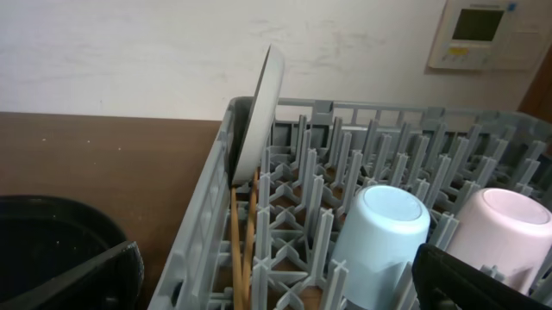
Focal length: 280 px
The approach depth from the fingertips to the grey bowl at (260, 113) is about 204mm.
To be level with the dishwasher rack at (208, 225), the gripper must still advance 130mm.
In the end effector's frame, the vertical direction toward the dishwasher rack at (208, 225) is down.
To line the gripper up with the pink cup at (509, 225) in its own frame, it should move 181mm right and 67mm down.
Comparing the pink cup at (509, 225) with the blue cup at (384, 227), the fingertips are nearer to the blue cup.
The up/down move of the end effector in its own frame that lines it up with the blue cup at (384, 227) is 62mm down.
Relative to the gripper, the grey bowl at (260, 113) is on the left.
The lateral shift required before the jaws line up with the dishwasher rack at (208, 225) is 60mm left.
